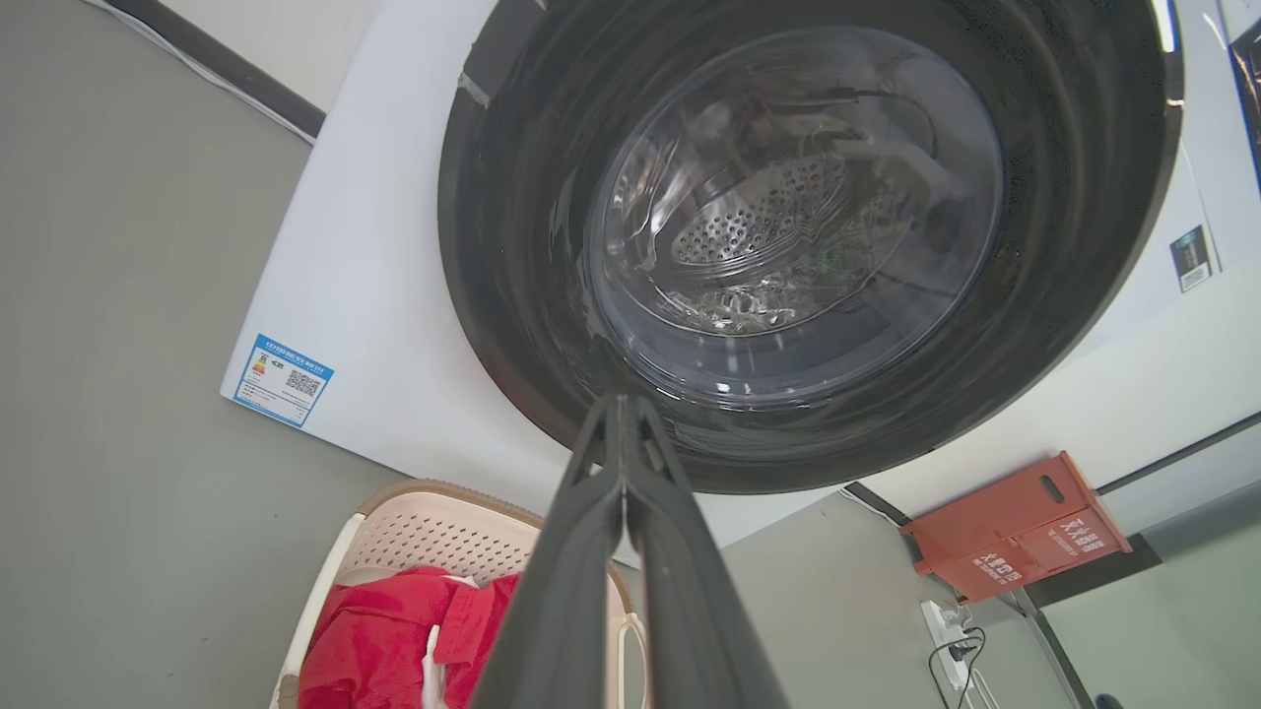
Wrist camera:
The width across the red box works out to 16.8 in.
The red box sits 45.8 in from the camera.
